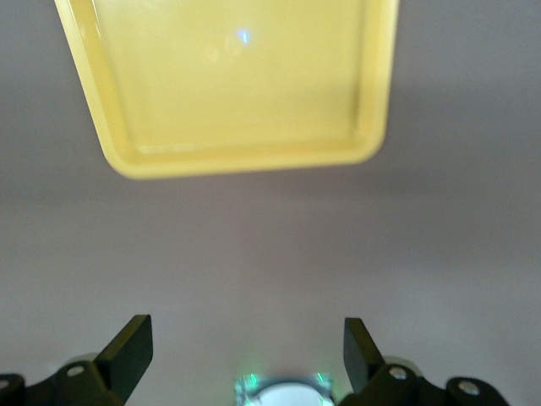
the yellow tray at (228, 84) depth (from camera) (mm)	378
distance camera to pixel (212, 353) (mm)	595
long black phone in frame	N
